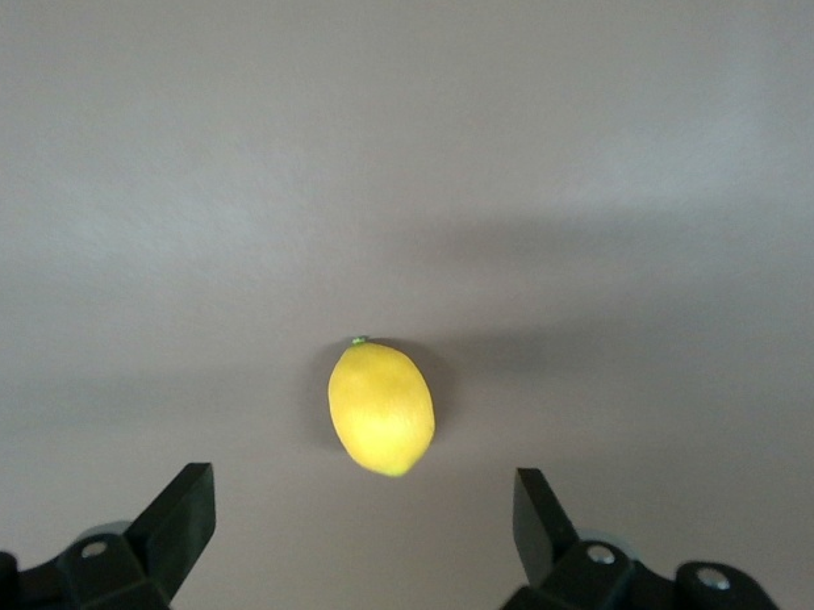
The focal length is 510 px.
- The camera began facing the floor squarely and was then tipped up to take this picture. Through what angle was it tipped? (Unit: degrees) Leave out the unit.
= 9
